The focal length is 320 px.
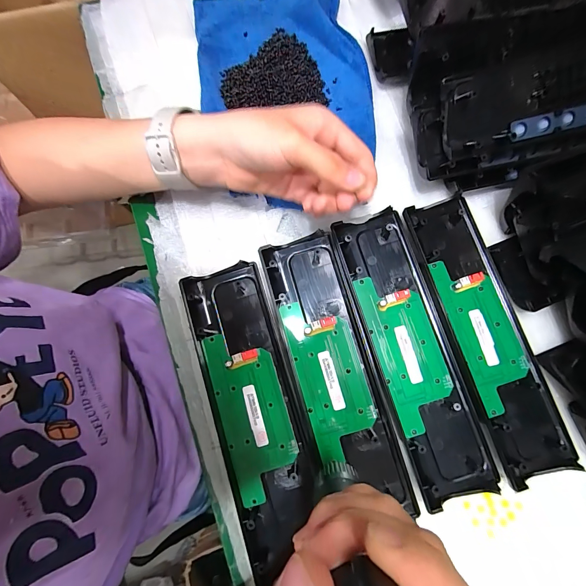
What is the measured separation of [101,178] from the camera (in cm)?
27.2

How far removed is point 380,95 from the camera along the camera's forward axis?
33.4 cm

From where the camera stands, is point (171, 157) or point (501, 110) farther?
point (501, 110)

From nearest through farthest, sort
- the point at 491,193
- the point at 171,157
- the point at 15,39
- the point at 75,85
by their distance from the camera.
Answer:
1. the point at 171,157
2. the point at 491,193
3. the point at 15,39
4. the point at 75,85

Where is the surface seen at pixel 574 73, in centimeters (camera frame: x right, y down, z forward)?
(23.3, -18.2, 26.7)

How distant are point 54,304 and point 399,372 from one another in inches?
11.65

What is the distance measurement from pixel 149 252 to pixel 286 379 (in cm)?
17.7

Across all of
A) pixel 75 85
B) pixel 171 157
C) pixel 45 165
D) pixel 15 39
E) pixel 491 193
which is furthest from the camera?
pixel 75 85

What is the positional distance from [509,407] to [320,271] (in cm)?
20.3

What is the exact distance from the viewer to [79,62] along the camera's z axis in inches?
16.66

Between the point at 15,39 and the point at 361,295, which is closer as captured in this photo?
the point at 361,295

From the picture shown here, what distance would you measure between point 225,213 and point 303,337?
0.140m

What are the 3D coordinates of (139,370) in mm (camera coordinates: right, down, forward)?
(-165, 84, 346)

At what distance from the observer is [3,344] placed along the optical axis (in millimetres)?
205

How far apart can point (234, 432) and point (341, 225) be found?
0.201 metres

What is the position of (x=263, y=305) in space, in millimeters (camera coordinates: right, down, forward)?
(-27, 11, 289)

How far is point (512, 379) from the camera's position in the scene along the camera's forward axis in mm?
274

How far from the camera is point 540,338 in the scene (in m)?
0.291

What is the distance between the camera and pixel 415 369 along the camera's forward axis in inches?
10.88

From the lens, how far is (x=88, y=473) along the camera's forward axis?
0.710 feet

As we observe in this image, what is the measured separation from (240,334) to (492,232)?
256 millimetres

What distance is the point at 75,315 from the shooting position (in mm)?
274

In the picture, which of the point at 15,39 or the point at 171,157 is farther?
the point at 15,39
